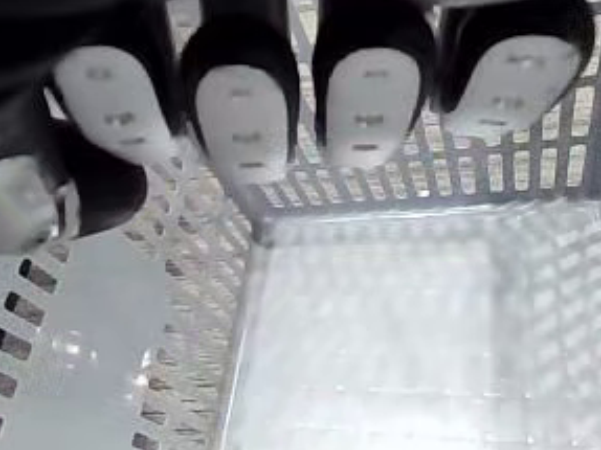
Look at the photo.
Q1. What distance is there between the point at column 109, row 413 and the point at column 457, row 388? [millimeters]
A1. 175 millimeters.

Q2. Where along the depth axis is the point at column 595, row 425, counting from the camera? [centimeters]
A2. 31.5 centimeters.

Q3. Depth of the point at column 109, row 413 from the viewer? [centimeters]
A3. 27.7 centimeters.

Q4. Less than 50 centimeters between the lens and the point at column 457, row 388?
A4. Yes.

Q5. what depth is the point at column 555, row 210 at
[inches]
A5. 14.4 inches.

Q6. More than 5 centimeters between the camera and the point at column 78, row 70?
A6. Yes.

